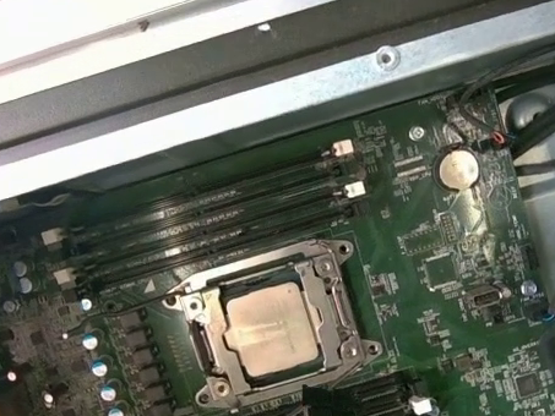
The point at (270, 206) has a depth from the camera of 252 mm.
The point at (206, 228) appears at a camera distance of 255 mm.
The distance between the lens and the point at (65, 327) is 263 mm.
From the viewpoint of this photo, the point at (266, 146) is 252 mm away.
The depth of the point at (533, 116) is 259 mm.
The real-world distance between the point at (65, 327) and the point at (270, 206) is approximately 128 mm.
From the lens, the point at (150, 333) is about 260 mm away.
